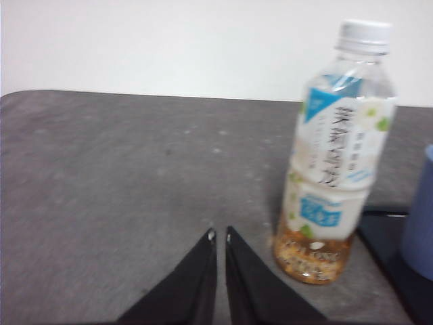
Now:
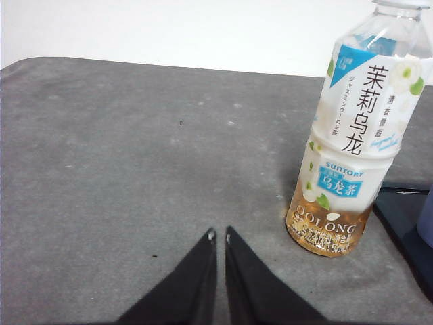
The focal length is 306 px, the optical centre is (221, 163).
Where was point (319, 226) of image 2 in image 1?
[305, 255]
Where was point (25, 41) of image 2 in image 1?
[12, 75]
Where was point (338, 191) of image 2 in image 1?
[320, 221]
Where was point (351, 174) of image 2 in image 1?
[330, 204]
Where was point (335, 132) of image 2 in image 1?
[312, 166]
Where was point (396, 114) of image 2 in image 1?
[366, 148]
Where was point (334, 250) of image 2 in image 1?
[321, 277]
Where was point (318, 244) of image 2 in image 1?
[305, 272]
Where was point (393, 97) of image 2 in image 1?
[361, 134]
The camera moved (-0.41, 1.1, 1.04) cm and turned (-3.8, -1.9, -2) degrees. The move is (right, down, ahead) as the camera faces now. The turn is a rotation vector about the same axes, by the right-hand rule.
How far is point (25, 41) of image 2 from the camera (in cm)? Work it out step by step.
In image 1: (12, 75)
Lens distortion: small
Without the rotation = (12, 75) rotated by (3.8, 1.9, 2) degrees = (26, 48)
Shift in y = 48 − 41 = 7 px, too small to triangulate
Depth ≈ 66.3 cm
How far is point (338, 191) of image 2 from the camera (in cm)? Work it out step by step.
In image 1: (320, 221)
Lens distortion: small
Without the rotation = (320, 221) rotated by (3.8, 1.9, 2) degrees = (328, 204)
Shift in y = 204 − 191 = 13 px
Pixels from centre = 204 − 163 = 41 px
Depth = (focal length × move down − pixels from centre × move ahead) / shift = (306 × 1.1 − 41 × 1.04) / 13 = (336.6 − 42.64) / 13 = 293.96 / 13 = 22.6 cm
